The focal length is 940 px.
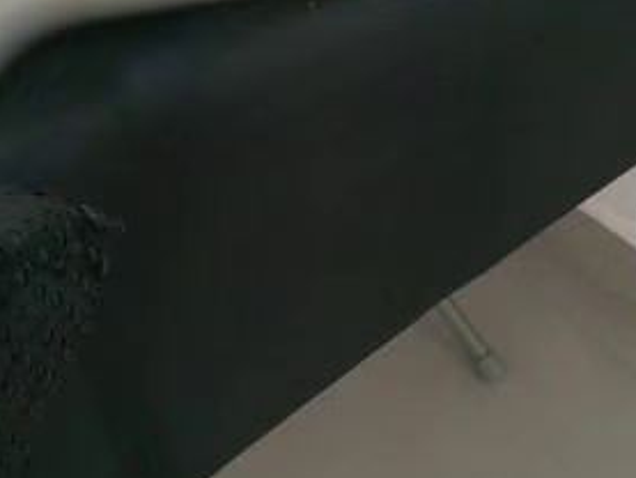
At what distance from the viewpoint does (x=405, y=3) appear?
0.577 ft

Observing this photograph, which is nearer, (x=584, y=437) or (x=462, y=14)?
(x=462, y=14)

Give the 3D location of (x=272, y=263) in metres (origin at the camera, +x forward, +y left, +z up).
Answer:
(0.186, 0.009, -0.004)

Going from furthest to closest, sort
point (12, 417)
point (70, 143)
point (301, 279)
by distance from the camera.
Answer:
point (301, 279), point (70, 143), point (12, 417)

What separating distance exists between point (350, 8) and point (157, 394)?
0.08 m

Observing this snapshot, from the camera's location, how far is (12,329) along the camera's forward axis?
79 millimetres

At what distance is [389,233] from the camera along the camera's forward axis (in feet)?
0.68

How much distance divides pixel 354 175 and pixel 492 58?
1.57 inches

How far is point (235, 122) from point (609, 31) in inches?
4.13

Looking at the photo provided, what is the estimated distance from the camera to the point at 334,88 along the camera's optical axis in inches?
6.76

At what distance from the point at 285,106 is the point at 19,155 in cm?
4.9

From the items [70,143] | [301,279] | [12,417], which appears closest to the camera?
[12,417]

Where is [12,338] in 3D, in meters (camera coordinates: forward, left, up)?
(0.079, 0.026, -0.008)

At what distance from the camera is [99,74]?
0.15m

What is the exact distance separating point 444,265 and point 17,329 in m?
0.16

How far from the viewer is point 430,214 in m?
0.21

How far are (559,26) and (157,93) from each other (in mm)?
100

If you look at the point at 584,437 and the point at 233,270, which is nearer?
the point at 233,270

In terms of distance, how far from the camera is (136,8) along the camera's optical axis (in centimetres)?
15.7

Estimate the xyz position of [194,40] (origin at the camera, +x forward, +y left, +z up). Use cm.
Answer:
(15.7, 2.1, 3.4)

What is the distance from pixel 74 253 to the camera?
0.308 feet

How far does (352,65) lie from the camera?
172 millimetres

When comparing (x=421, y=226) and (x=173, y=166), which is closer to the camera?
(x=173, y=166)
